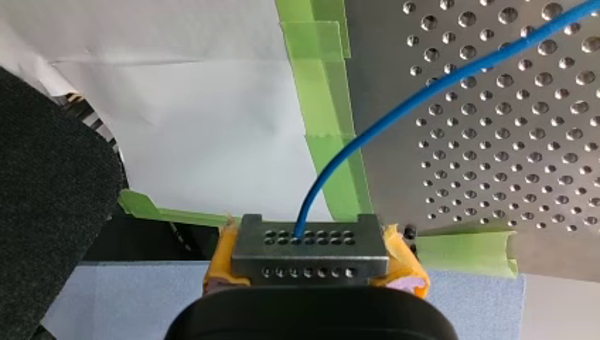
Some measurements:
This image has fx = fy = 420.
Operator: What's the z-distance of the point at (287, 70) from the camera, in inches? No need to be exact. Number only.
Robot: 12
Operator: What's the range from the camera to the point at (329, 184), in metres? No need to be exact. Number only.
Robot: 0.37
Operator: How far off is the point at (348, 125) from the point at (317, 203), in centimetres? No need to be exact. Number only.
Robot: 11
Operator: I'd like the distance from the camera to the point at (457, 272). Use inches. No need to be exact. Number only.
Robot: 16
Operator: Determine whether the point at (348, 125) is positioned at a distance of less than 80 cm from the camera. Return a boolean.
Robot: True
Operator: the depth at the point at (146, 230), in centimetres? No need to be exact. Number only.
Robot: 80
